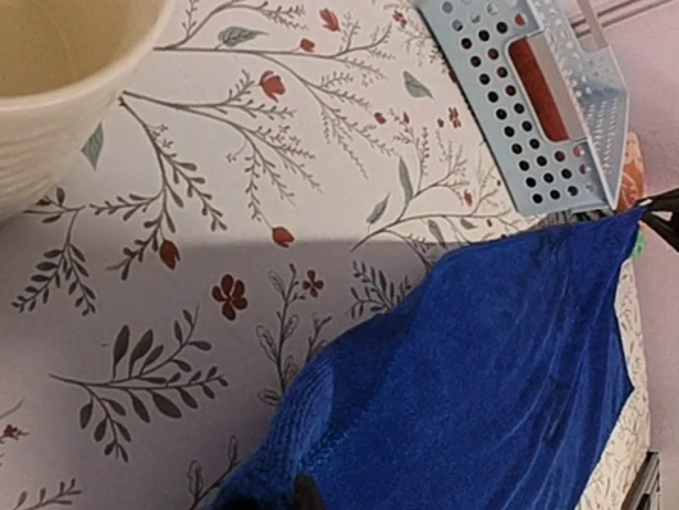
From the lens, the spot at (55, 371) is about 15 cm away.
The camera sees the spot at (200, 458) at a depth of 18 cm.
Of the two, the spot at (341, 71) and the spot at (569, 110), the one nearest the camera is the spot at (341, 71).
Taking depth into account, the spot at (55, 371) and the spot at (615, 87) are 62 cm apart.
